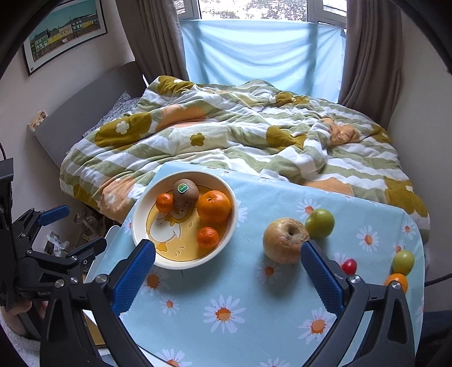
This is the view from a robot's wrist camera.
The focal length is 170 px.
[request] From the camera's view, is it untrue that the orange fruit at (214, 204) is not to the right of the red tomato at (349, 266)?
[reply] no
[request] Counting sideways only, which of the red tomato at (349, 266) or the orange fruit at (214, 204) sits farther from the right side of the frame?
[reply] the orange fruit
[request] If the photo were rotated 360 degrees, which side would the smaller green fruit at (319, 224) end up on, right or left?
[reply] right
